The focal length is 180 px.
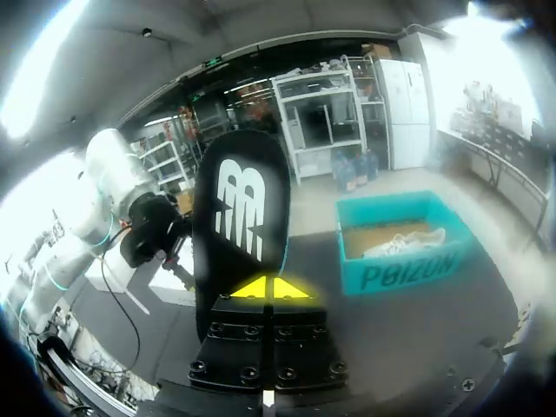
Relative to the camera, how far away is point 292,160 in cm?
290.8

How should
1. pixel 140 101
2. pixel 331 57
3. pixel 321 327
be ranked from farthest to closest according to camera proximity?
pixel 140 101, pixel 331 57, pixel 321 327

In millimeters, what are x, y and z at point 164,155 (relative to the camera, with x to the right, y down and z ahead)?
(-2376, -1201, 3432)

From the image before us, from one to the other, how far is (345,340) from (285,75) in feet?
9.486

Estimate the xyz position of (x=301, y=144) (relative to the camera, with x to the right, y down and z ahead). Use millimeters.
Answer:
(467, -1021, 2743)

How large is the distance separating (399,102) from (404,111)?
0.165 metres

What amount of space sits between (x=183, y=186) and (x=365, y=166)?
10.379 feet

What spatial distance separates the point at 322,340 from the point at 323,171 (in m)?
3.032

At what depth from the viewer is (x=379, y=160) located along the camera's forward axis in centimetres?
257.4

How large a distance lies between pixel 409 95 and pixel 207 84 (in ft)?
11.399

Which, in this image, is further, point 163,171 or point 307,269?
point 163,171

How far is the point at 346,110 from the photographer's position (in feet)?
7.730

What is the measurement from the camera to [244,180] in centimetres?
12.3

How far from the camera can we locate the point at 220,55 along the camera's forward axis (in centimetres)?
223.7

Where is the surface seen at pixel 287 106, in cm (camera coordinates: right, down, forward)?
(23.8, -155.4, 245.5)

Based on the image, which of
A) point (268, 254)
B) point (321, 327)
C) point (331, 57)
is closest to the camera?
point (321, 327)

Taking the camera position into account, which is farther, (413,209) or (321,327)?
(413,209)

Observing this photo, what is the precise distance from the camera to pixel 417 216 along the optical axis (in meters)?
0.564

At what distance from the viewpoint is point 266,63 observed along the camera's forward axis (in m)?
2.370

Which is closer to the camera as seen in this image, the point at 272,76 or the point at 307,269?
the point at 307,269

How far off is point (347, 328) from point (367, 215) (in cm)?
40.6

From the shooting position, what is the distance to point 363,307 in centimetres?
40.9

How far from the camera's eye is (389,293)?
409mm
